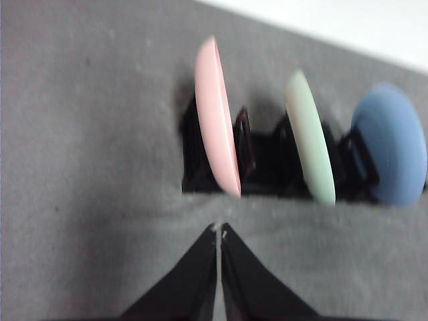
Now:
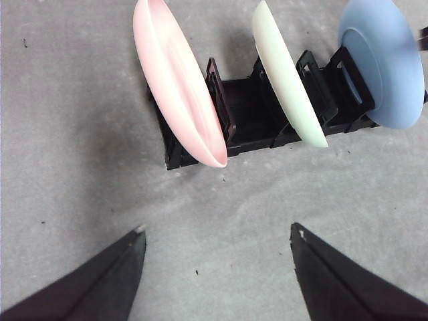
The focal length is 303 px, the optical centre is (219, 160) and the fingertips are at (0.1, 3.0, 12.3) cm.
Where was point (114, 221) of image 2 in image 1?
[122, 225]
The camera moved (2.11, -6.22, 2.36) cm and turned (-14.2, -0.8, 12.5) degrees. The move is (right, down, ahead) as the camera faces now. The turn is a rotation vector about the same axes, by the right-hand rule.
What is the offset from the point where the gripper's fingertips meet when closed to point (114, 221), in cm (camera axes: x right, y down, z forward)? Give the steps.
Match in image 1: (122, 225)
Lens distortion: small
Without the rotation = (122, 225) rotated by (14.2, 0.8, -12.5) degrees = (137, 168)
Shift in y = 168 - 221 = -53 px
Pixels from centre = 168 - 160 = 8 px
Depth = (focal length * move down - pixels from centre * move ahead) / shift = (303 * (-6.22) - 8 * 2.36) / (-53) = (-1884.66 - 18.88) / (-53) = -1903.54 / (-53) = 35.9 cm
Right of the camera: about -12.3 cm
Down from the camera: about 7.1 cm
From the fingertips = (right, down, depth) - fingertips = (-12.3, 7.1, 35.9) - (0.1, 3.0, 12.3) = (-12.4, 4.1, 23.6) cm
Between the fingers? no
